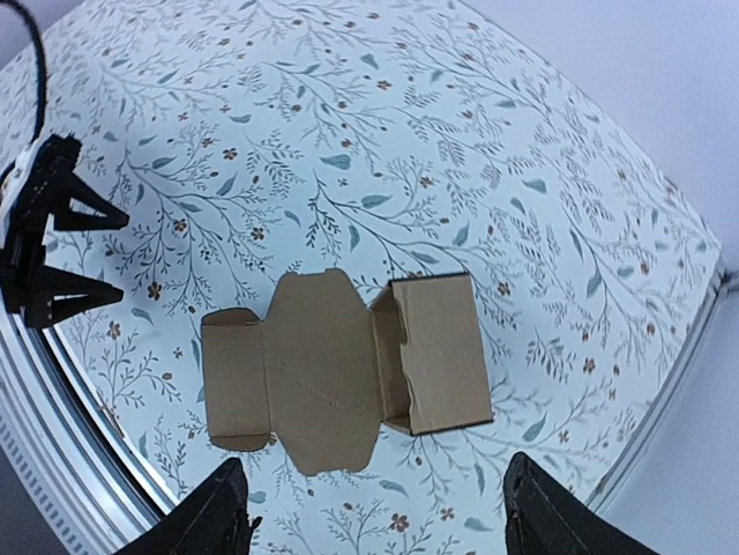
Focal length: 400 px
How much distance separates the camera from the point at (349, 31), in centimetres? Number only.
46.5
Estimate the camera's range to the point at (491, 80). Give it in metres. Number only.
0.456
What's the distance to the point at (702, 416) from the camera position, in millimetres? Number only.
324
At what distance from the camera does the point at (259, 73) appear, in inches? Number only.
17.2
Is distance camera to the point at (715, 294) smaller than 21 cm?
No.
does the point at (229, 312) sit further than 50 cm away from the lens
No.
